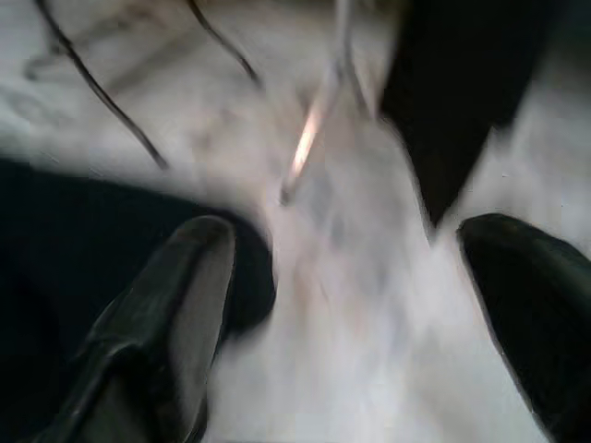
> depth of the spot at (341, 333)
Use cm. Digits only.
82.5
> If I'm looking through this camera, how far away is the spot at (420, 302)? Use cm. Digits only.
87.5
> Where along the depth axis is the spot at (400, 290), counting from the camera? Use cm. Digits only.
88.7
> For the log: distance between the spot at (420, 302) and the spot at (528, 367)? Use cm. Digits only.
85.6
> which one closer to camera, the spot at (524, 311) or the spot at (312, 375)?
spot at (524, 311)
> How much larger is the depth of the spot at (330, 348) than that of the spot at (528, 367)? Use cm. Digits only.
73.6
> Now find how far the spot at (524, 311) is from the spot at (312, 375). Use cm. Digits only.
77.6
